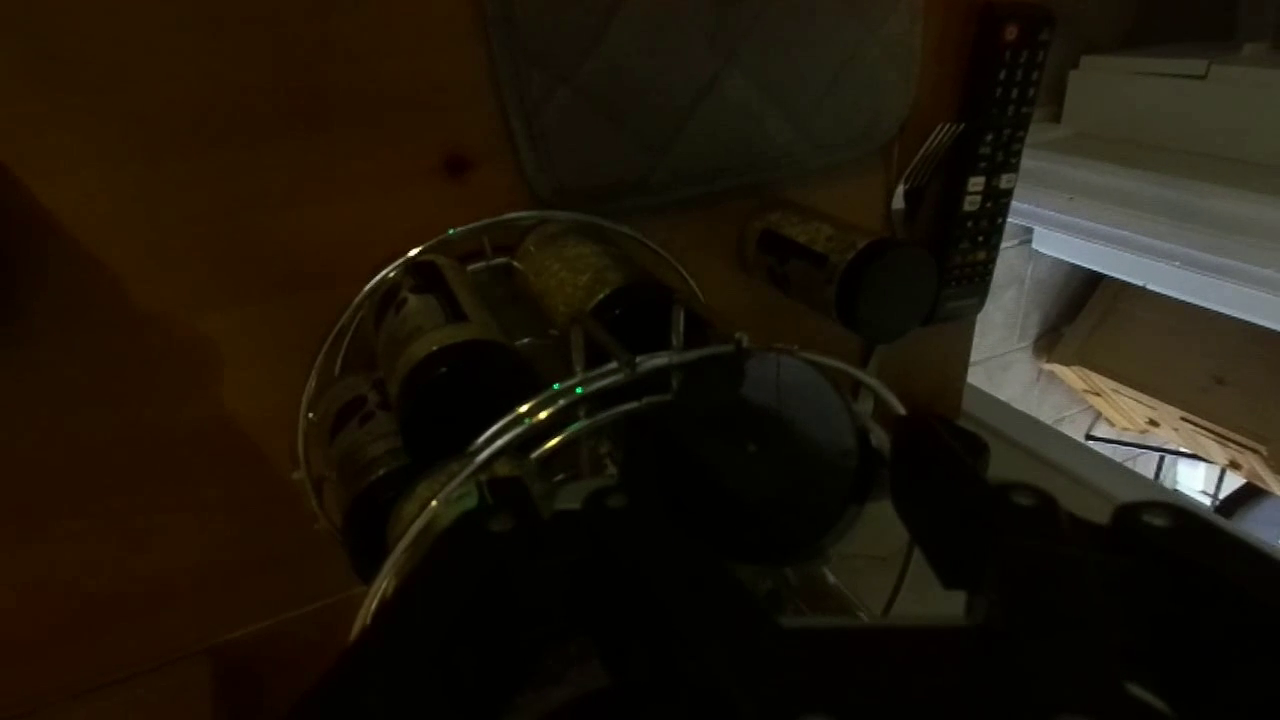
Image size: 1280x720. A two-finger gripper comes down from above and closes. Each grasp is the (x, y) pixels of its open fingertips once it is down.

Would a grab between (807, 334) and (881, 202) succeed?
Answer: Yes

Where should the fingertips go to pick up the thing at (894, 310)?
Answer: [[815, 338], [887, 204]]

